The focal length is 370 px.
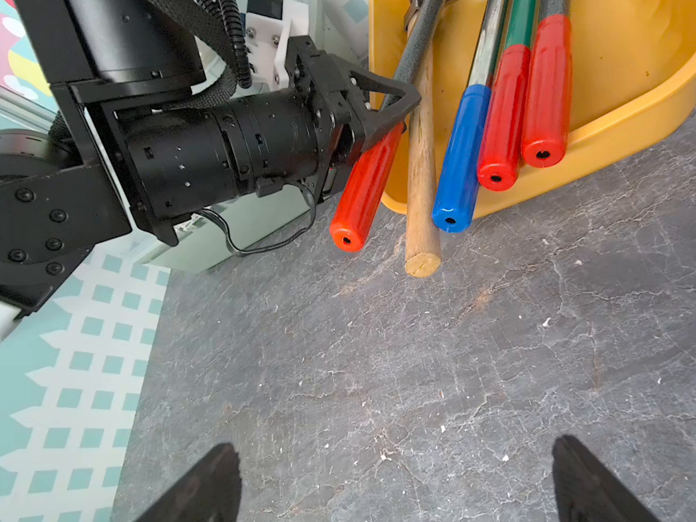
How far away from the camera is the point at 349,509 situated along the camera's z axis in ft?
1.083

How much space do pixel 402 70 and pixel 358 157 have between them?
13.6cm

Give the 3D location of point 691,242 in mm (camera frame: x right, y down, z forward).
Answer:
(218, -11, 210)

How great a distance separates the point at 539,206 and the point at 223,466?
285 millimetres

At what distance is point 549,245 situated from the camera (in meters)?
0.273

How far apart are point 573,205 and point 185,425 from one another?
1.898 feet

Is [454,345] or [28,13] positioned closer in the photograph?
[28,13]

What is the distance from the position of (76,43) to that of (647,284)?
0.336m

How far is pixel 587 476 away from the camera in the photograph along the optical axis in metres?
0.073

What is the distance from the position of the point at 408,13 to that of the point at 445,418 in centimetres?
42.4

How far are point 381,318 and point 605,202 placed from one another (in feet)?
0.713

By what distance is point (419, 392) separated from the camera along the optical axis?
31.6cm

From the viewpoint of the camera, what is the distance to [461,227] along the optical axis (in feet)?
0.744

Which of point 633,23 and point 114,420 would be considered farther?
point 114,420

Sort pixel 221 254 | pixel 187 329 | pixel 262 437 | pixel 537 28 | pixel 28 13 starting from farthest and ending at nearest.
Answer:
pixel 187 329
pixel 221 254
pixel 262 437
pixel 537 28
pixel 28 13

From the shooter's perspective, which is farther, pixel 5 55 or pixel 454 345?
pixel 5 55

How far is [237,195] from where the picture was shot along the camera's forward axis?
235 millimetres

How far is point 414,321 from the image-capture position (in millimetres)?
342

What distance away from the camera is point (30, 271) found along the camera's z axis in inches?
7.48

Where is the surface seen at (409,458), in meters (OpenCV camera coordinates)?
(0.053, 0.154, 0.304)

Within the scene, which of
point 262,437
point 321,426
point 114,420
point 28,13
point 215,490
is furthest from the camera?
point 114,420

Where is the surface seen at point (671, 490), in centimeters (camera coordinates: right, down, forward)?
(18.1, 12.0, 18.5)

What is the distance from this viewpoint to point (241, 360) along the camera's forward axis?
52.6 cm
